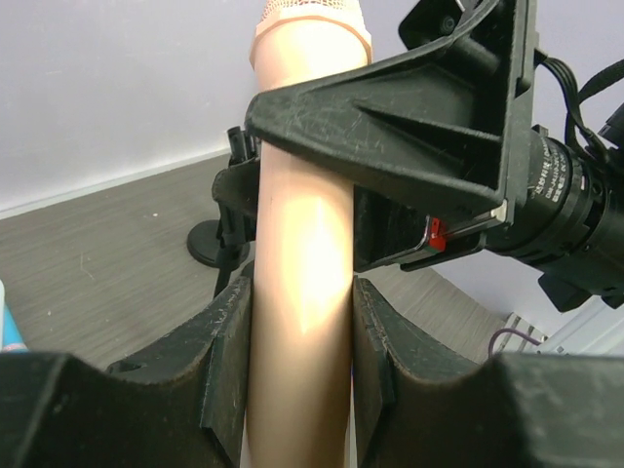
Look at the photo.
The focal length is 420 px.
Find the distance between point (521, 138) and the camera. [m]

0.138

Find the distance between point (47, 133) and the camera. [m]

0.673

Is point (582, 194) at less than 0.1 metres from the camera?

no

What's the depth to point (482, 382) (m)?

0.041

